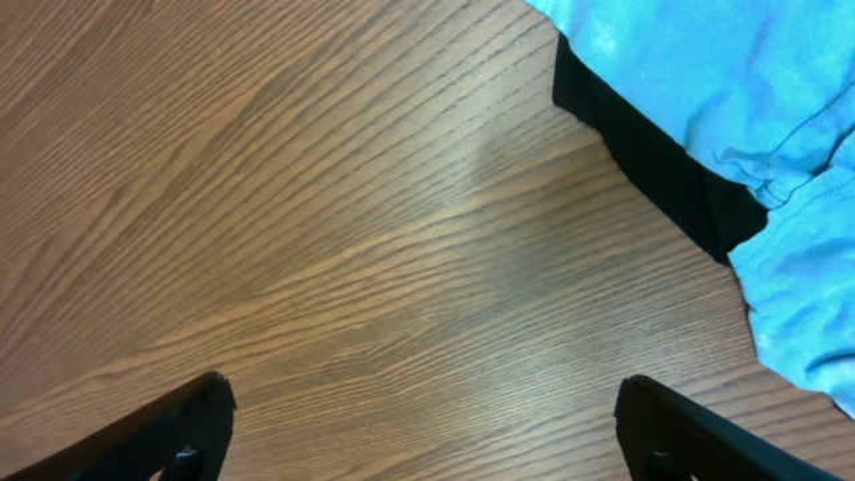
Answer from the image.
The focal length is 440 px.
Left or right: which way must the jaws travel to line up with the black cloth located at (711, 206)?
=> Right.
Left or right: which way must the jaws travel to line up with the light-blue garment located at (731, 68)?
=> Right.
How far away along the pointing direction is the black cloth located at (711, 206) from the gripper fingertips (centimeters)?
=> 13.9 cm.
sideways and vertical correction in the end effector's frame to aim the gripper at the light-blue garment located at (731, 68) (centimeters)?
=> 14.1 cm right, then 6.0 cm up.
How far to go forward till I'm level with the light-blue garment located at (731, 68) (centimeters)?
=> 14.2 cm.
